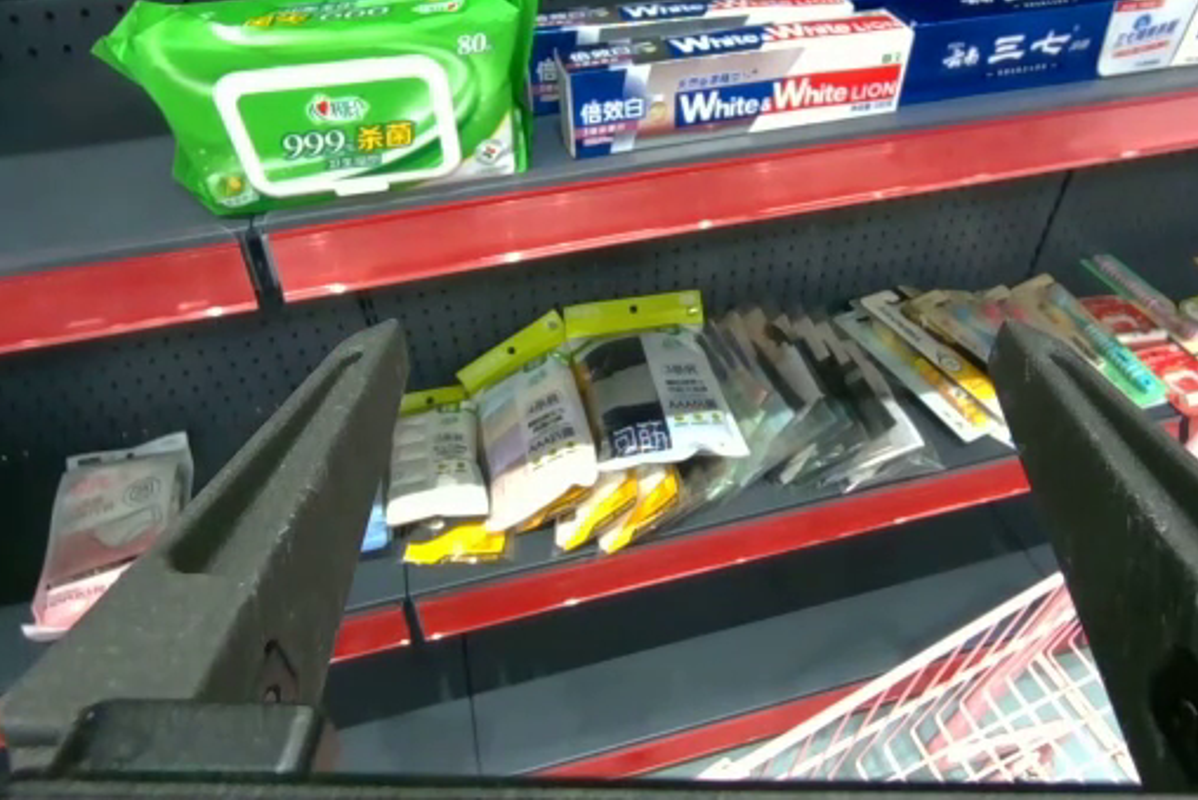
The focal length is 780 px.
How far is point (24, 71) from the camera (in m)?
0.59
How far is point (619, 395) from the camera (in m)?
0.76
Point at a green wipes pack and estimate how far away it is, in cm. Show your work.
Position in the image: (319, 81)
Opposite edges: (162, 111), (526, 75)
Size in the image = √((526 - 162)² + (111 - 75)²) = 366 px
Actual size ≈ 18.5 cm
Depth = focal length × actual size / size in the image = 780 × 18.5 / 366 = 39.4 cm
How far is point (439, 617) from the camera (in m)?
0.73
